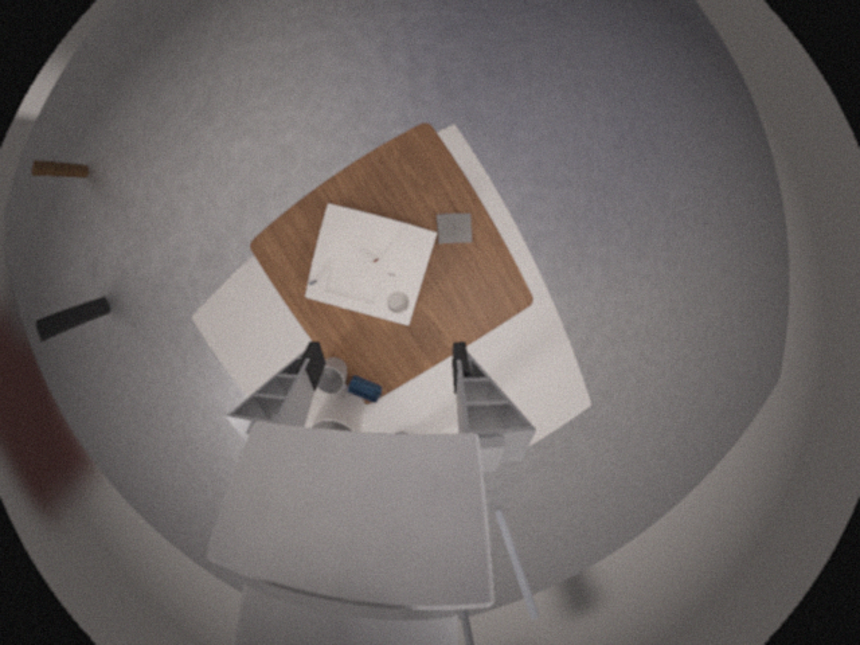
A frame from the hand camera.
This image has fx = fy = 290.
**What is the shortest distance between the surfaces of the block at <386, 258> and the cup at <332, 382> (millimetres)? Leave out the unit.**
123

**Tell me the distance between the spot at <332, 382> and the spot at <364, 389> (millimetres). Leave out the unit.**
70

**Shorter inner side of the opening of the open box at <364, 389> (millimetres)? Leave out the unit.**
29

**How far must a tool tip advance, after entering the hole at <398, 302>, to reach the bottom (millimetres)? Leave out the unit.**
18

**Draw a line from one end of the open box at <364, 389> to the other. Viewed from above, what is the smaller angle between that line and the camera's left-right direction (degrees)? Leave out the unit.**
26

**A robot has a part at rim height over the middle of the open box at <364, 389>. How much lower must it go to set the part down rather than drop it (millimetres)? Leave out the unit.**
23

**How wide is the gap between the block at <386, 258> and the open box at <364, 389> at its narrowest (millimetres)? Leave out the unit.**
156

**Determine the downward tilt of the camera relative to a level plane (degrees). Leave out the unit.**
74

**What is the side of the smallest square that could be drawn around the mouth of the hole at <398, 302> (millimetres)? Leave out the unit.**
37

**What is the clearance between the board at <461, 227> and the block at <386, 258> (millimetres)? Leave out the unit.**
11

